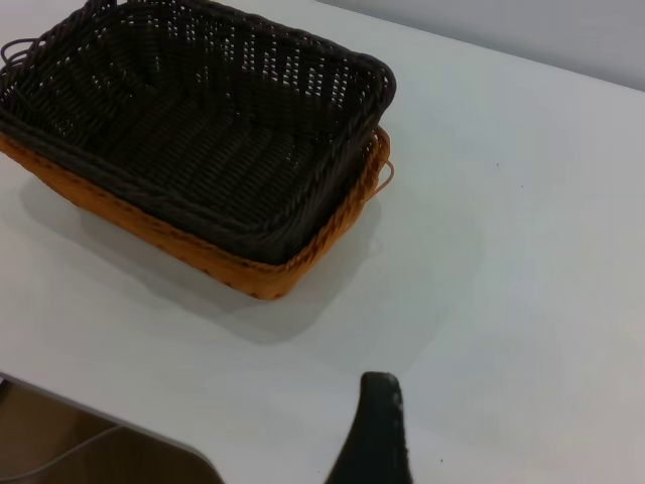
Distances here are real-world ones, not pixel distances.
pixel column 259, row 275 ↔ pixel column 188, row 341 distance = 10.3 cm
distance between pixel column 531, row 371 and pixel column 459, row 147 = 25.9 cm
depth of pixel column 531, row 371 = 52.0 cm
measured depth of pixel column 459, row 147 = 66.6 cm
distance camera to pixel column 324, row 268 = 57.0 cm
